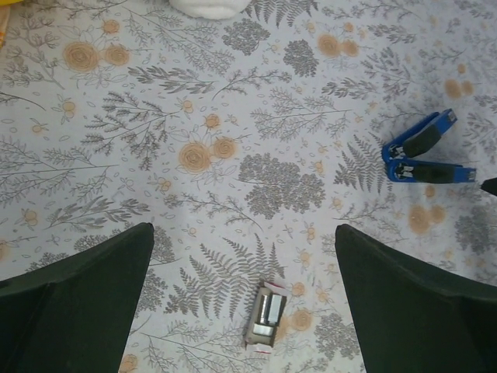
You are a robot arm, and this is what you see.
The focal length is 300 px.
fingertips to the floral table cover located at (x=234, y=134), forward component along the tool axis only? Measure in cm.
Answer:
23.9 cm
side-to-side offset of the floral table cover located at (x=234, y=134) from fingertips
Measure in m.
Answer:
0.017 m to the left
